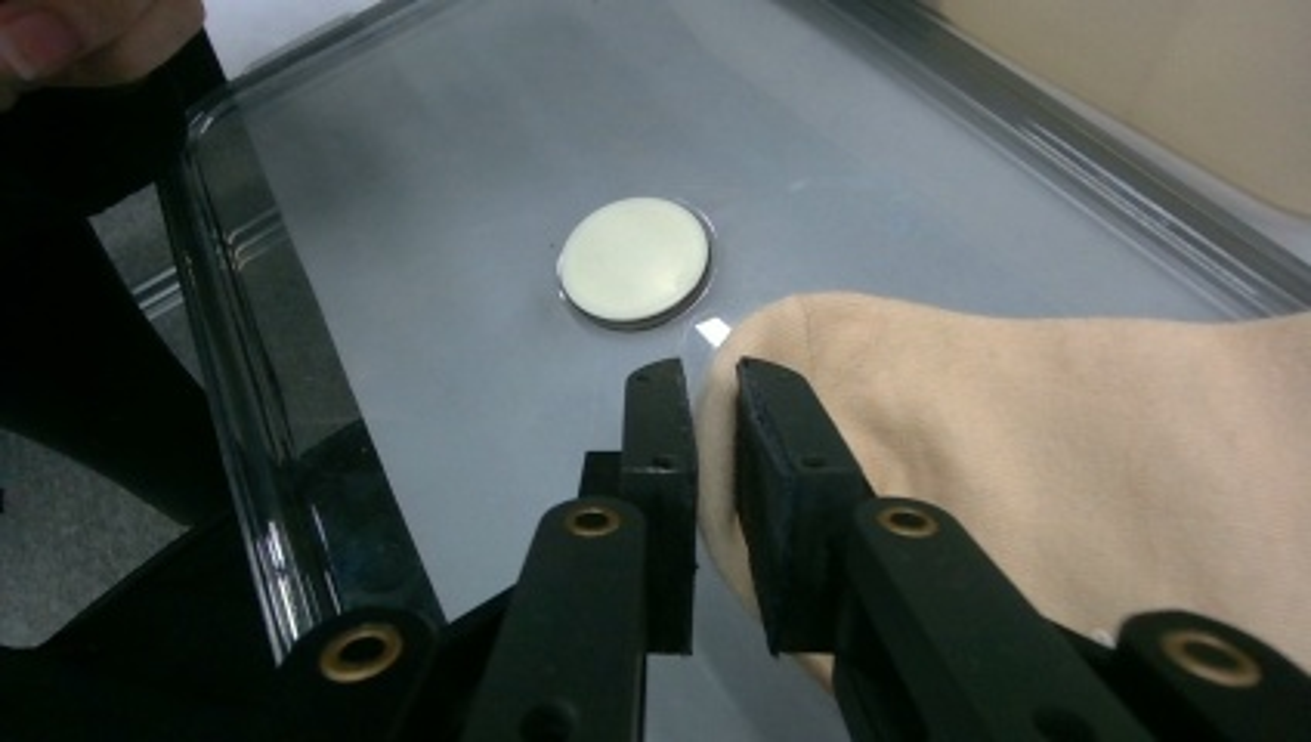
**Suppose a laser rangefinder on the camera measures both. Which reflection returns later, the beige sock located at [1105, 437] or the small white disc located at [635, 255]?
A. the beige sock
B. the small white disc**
B.

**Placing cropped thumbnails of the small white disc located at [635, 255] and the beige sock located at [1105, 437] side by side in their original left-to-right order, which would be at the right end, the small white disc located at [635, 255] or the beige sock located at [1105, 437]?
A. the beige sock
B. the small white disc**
A.

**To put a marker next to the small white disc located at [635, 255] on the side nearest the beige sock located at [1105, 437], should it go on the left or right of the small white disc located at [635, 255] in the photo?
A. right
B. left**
A.

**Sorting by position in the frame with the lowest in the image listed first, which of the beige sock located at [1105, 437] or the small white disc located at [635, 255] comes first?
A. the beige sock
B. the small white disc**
A.

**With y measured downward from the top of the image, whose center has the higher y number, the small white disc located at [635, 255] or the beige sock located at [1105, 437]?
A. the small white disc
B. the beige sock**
B.

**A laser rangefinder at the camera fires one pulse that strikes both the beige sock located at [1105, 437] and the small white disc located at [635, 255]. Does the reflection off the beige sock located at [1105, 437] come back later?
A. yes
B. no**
B.

